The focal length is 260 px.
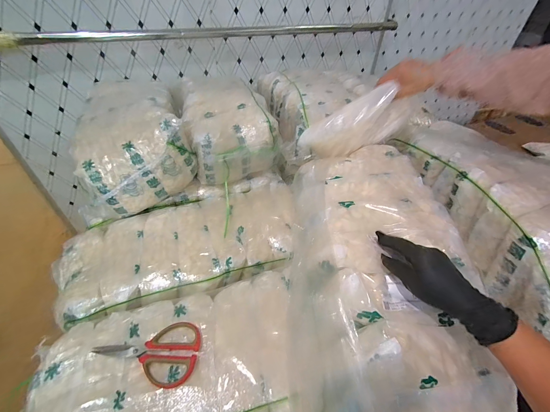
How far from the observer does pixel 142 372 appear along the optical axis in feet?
1.435

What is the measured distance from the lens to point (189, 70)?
1.198 metres

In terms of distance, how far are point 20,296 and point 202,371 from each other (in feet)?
5.223

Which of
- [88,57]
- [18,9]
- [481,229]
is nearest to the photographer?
[481,229]

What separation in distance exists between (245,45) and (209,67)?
0.196m

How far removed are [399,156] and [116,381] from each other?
0.728m

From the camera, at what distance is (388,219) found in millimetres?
462

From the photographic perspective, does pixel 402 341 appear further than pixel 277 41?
No

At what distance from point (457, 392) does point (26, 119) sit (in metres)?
1.560

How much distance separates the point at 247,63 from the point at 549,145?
225.3 centimetres

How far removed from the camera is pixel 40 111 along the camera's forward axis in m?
1.075

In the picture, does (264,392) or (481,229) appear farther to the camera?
(481,229)

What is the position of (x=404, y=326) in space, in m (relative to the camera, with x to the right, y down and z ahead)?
(0.163, 0.153, 0.327)

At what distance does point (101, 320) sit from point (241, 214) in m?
0.394

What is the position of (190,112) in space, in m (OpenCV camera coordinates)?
(-0.252, -0.278, 0.769)

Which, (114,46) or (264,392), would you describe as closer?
(264,392)

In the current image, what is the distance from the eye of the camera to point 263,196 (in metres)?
0.789

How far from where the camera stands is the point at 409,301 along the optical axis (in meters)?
0.359

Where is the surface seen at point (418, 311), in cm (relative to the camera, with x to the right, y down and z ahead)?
(19.2, 14.2, 34.7)

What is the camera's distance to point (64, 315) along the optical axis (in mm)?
552

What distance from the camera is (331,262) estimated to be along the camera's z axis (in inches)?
15.10

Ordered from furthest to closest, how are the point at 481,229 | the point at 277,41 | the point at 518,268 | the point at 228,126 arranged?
the point at 277,41
the point at 228,126
the point at 481,229
the point at 518,268

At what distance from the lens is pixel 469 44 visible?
197.6 centimetres
